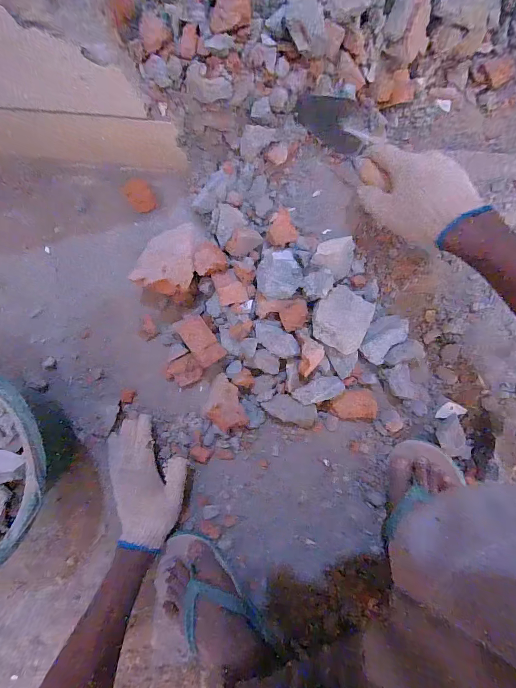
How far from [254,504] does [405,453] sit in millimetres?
242

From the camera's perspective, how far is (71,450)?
505mm

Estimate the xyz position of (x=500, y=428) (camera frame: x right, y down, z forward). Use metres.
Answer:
(0.350, 0.122, 0.481)

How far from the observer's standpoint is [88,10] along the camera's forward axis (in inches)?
13.96

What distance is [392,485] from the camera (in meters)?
0.492

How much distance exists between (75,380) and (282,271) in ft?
1.187

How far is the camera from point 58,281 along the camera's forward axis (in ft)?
1.790

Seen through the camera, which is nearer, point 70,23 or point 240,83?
point 70,23

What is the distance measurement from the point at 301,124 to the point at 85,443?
0.587 m

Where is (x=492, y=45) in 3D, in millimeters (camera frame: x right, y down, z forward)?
(365, -463, 550)

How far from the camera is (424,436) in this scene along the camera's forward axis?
1.623ft

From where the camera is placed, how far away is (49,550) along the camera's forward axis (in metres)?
0.495

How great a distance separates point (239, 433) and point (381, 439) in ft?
0.717

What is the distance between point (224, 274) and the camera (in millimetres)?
486

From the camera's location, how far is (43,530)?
49.4 cm

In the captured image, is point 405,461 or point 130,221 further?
point 130,221

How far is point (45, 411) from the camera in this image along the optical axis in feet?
1.614

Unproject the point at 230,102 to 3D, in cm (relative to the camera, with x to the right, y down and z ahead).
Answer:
(-3.6, -31.6, 45.6)

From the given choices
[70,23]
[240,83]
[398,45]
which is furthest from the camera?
[398,45]

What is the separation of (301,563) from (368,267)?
1.530 feet

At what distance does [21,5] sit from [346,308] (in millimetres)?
457

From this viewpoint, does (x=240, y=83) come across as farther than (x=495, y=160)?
No

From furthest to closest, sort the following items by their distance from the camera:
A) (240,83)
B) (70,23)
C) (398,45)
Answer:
(398,45) → (240,83) → (70,23)
